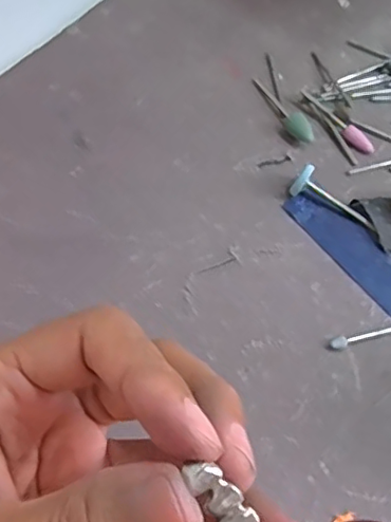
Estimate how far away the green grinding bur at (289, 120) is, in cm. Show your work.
Edge pixels: (252, 79), (313, 141)
Physical span ≈ 4.1 cm
Span in pixels = √((313 - 252)² + (141 - 79)²) = 87 px
Focal length ≈ 600 px
Depth = focal length · physical span / span in pixels = 600 · 4.1 / 87 = 28.3 cm
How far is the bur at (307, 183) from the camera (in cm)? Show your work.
Edge pixels: (288, 191), (375, 229)
Physical span ≈ 4.0 cm
Span in pixels = √((375 - 288)² + (229 - 191)²) = 95 px
Depth = focal length · physical span / span in pixels = 600 · 4.0 / 95 = 25.3 cm
